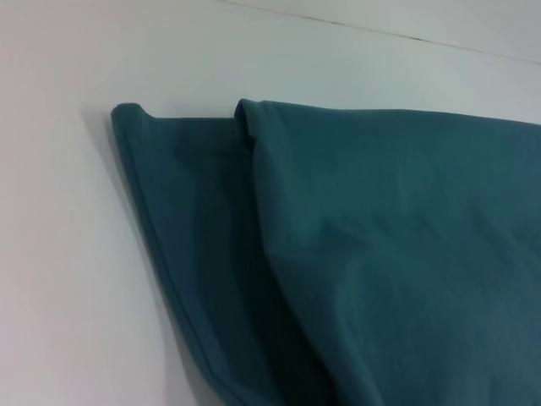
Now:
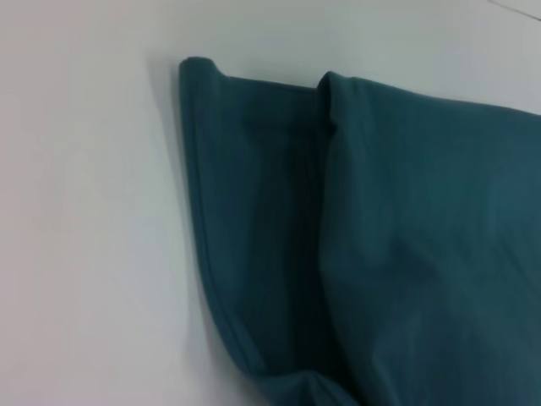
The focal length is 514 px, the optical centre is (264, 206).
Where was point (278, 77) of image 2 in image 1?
[200, 112]
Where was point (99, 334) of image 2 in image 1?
[77, 345]
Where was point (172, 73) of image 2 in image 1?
[105, 120]
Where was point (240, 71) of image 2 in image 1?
[165, 111]
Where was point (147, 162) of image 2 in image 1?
[95, 196]
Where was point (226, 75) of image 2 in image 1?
[154, 117]
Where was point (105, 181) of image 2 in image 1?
[60, 216]
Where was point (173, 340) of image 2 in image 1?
[146, 341]
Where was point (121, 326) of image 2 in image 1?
[96, 335]
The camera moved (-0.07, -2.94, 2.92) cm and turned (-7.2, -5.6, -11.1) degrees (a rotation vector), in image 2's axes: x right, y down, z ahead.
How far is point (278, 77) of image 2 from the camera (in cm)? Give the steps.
In image 1: (200, 112)
Lens distortion: small
Without the rotation = (200, 112) rotated by (7.2, 5.6, 11.1) degrees = (275, 38)
Shift in y = 38 - 77 = -39 px
Pixels from centre = 38 - 206 = -168 px
Depth = (focal length * move down - pixels from centre * move ahead) / shift = (514 * (-2.94) - (-168) * 2.92) / (-39) = (-1511.16 - (-490.56)) / (-39) = -1020.6 / (-39) = 26.2 cm
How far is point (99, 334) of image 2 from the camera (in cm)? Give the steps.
In image 1: (77, 345)
Lens distortion: small
Without the rotation = (77, 345) rotated by (7.2, 5.6, 11.1) degrees = (119, 243)
Shift in y = 243 - 334 = -91 px
Pixels from centre = 243 - 206 = 37 px
Depth = (focal length * move down - pixels from centre * move ahead) / shift = (514 * (-2.94) - 37 * 2.92) / (-91) = (-1511.16 - 108.04) / (-91) = -1619.2 / (-91) = 17.8 cm
